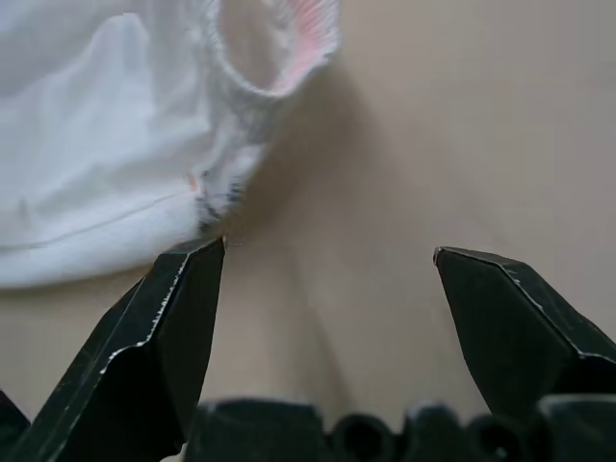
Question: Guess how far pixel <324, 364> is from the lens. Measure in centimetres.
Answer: 14.6cm from the camera.

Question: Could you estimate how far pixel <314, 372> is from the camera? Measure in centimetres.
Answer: Depth: 14.5cm.

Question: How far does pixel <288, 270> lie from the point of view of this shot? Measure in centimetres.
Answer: 16.1cm from the camera.

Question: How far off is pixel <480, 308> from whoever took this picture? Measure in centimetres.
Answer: Roughly 8.0cm.

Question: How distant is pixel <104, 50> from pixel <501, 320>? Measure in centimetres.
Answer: Straight line: 21.3cm.

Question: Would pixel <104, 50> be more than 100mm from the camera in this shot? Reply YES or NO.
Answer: YES

